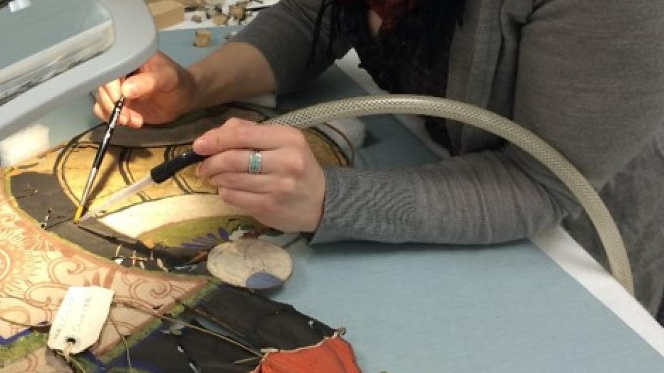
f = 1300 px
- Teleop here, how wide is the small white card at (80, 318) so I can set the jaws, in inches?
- roughly 1.5 inches
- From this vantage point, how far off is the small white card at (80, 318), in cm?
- roughly 102.9 centimetres
